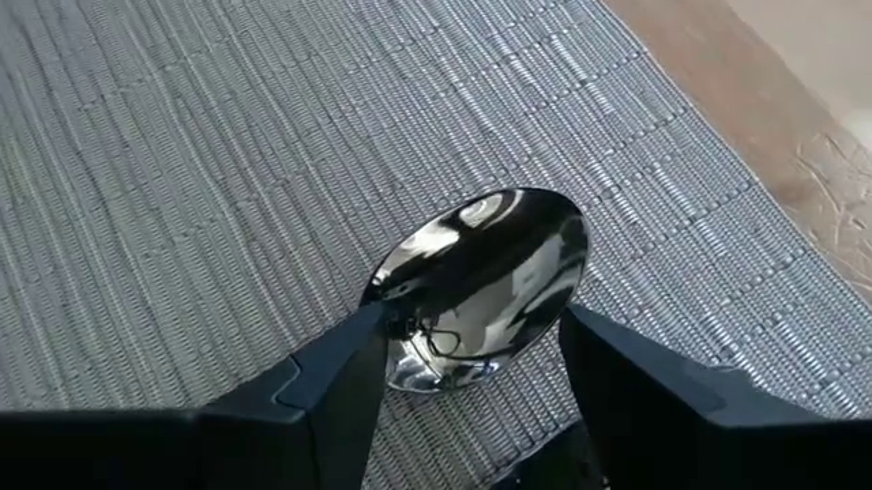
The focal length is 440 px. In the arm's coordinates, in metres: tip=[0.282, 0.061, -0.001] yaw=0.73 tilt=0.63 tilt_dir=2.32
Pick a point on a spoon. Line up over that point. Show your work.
Spoon: at (477, 287)
Going straight down, the gripper lands at: (476, 322)
Error right in the image ≈ 0.001 m
Error up in the image ≈ 0.009 m
Image right, in the arm's axes = (cos(yaw), sin(yaw)) = (cos(0.73), sin(0.73)) = (0.745, 0.667)
Image up, in the arm's axes = (-sin(yaw), cos(yaw)) = (-0.667, 0.745)
Move = error right · image right + error up · image up = 0.001 · (0.745, 0.667) + 0.009 · (-0.667, 0.745) = (-0.005, 0.007) m
Goal = tip + move = (0.282, 0.061) + (-0.005, 0.007) = (0.277, 0.068) m
Length of the move = √((-0.005)² + 0.007²) = 0.009 m
Lined up before moving (within 0.02 m)? 0.009 < 0.02, so yes
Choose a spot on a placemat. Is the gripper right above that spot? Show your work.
Placemat: at (206, 178)
Going straight down, the gripper lands at: (476, 322)
Error right in the image ≈ -0.080 m
Error up in the image ≈ 0.044 m
Image right, in the arm's axes = (cos(yaw), sin(yaw)) = (cos(0.73), sin(0.73)) = (0.745, 0.667)
Image up, in the arm's axes = (-sin(yaw), cos(yaw)) = (-0.667, 0.745)
Move = error right · image right + error up · image up = -0.080 · (0.745, 0.667) + 0.044 · (-0.667, 0.745) = (-0.089, -0.021) m
Goal = tip + move = (0.282, 0.061) + (-0.089, -0.021) = (0.193, 0.040) m
Length of the move = √((-0.089)² + (-0.021)²) = 0.091 m
Lined up (within 0.02 m)? 0.091 ≥ 0.02, so no
